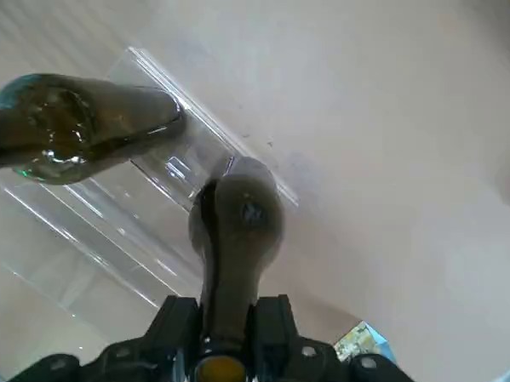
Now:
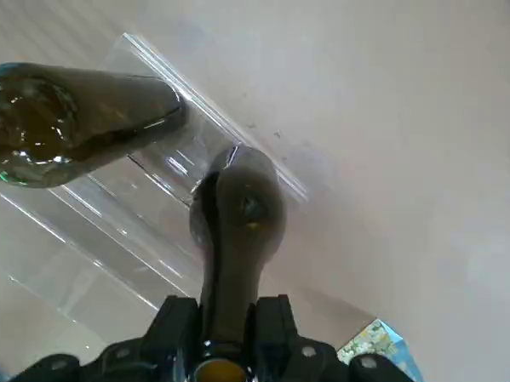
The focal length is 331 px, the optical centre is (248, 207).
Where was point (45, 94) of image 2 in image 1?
[67, 100]
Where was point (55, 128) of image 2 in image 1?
[75, 132]
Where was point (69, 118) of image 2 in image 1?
[87, 123]
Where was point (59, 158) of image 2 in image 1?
[76, 158]
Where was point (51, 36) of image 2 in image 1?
[61, 47]
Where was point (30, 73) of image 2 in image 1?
[53, 83]
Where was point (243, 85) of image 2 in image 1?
[239, 97]
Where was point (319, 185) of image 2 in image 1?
[308, 192]
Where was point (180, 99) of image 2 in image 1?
[180, 108]
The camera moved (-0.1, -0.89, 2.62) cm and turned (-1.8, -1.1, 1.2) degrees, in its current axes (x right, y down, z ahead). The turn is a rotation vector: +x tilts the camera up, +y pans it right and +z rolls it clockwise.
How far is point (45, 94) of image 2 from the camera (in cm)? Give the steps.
In image 1: (67, 100)
Lens distortion: small
Without the rotation = (67, 100) rotated by (1.8, 1.1, -1.2) degrees = (71, 93)
Disparity in x = 71 - 45 = 26 px
Pixels from centre = 71 - 248 = -177 px
Depth = (focal length * move right - pixels from centre * move ahead) / disparity = (331 * (-0.1) - (-177) * 2.62) / 26 = (-33.1 - (-463.74)) / 26 = 430.64 / 26 = 16.6 cm
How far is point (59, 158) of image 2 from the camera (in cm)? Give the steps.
In image 1: (76, 158)
Lens distortion: small
Without the rotation = (76, 158) rotated by (1.8, 1.1, -1.2) degrees = (82, 151)
Disparity in x = 82 - 59 = 23 px
Pixels from centre = 82 - 248 = -166 px
Depth = (focal length * move right - pixels from centre * move ahead) / disparity = (331 * (-0.1) - (-166) * 2.62) / 23 = (-33.1 - (-434.92)) / 23 = 401.82 / 23 = 17.5 cm
